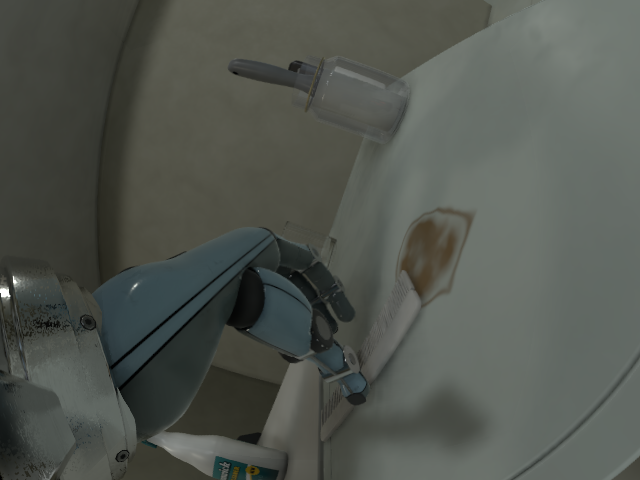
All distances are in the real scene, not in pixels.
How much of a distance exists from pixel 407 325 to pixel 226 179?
76.30 inches

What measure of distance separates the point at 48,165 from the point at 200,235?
132.2 cm

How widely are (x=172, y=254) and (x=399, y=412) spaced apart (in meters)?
2.356

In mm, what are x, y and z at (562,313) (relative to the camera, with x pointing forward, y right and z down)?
(60, 72, 22)

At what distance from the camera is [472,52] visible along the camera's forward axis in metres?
0.150

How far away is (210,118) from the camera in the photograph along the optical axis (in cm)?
172.3

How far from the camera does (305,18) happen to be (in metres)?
1.465

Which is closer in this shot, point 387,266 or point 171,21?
point 387,266

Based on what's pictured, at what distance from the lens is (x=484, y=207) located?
11.6 centimetres

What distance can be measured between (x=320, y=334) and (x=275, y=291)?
37mm

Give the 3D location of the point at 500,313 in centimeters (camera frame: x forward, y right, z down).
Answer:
(8.8, 6.7, 2.7)

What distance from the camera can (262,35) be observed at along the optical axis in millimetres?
1509

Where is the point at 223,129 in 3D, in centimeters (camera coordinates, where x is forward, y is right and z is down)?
(175.5, -66.5, -76.1)

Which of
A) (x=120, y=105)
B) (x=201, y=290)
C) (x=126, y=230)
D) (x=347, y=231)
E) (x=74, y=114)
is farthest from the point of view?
(x=126, y=230)

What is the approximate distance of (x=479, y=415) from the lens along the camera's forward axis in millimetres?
76

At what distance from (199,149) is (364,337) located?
1.959 m

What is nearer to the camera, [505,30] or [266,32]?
[505,30]

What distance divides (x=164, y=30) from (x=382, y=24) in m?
1.575

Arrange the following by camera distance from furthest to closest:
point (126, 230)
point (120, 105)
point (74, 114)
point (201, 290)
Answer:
point (126, 230) > point (120, 105) > point (74, 114) > point (201, 290)

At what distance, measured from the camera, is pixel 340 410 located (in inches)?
7.82

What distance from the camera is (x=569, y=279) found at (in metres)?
0.061

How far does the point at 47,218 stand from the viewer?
1342 millimetres

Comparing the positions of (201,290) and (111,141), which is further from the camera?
(111,141)
